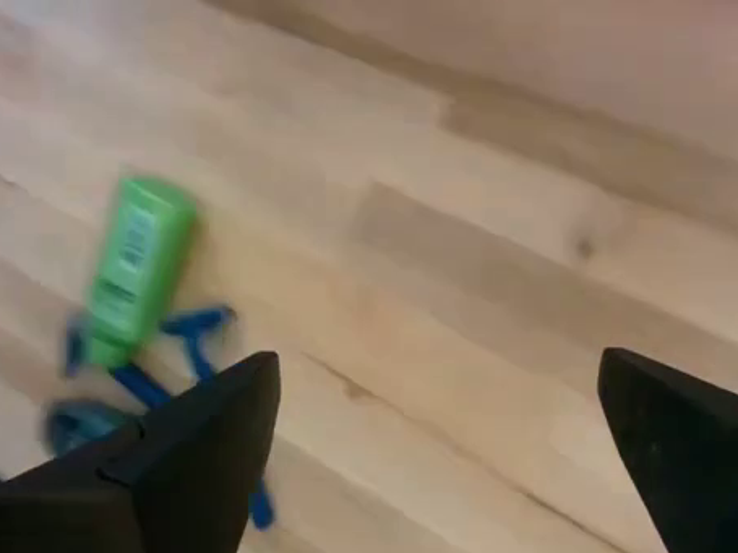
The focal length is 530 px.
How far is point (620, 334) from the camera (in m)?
0.203
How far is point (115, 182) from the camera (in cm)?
27.9
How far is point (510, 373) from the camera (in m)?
0.220
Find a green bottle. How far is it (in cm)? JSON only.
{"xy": [153, 213], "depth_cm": 24.4}
